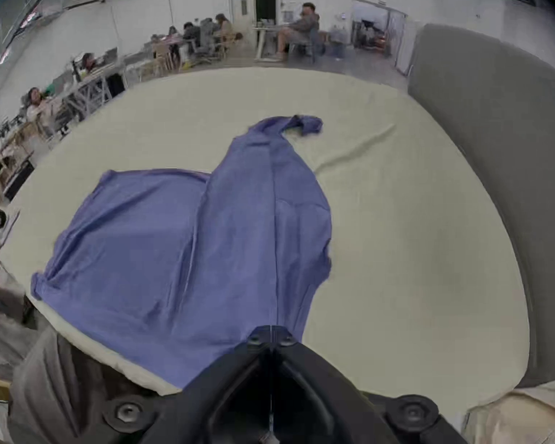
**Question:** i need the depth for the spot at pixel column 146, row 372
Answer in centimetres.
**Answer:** 18.2

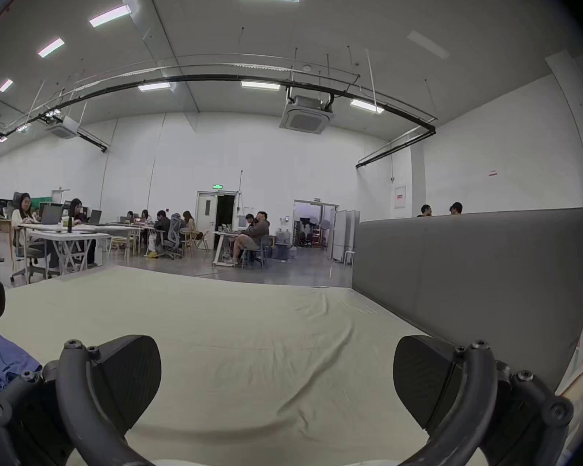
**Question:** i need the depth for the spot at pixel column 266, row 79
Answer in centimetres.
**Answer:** 326.0

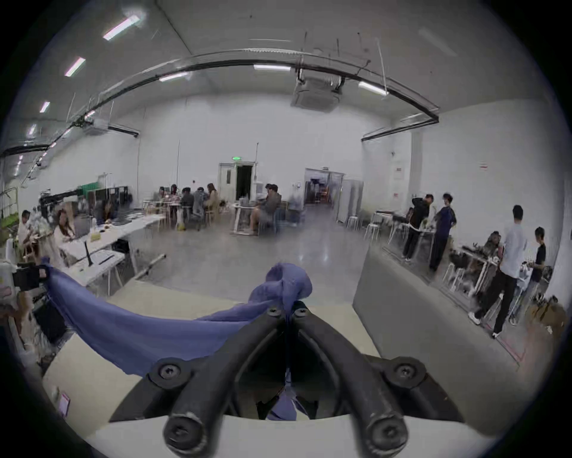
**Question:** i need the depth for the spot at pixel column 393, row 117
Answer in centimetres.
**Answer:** 582.5

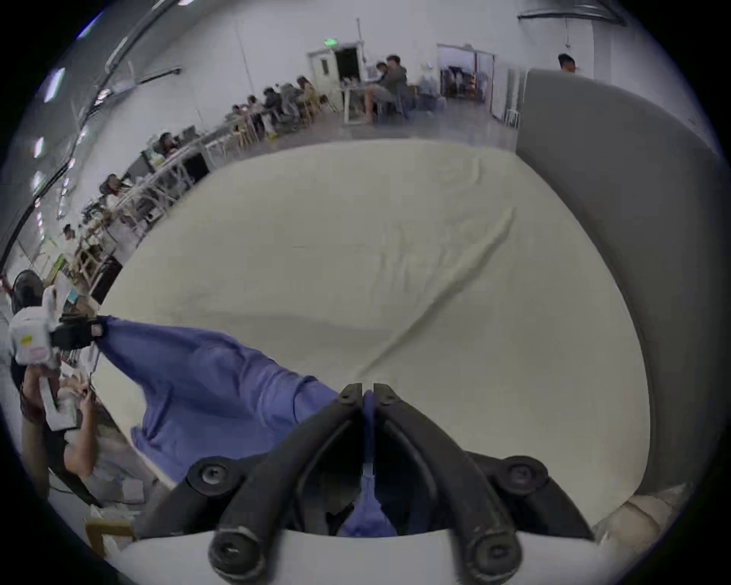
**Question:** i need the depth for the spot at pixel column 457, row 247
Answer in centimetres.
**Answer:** 43.3

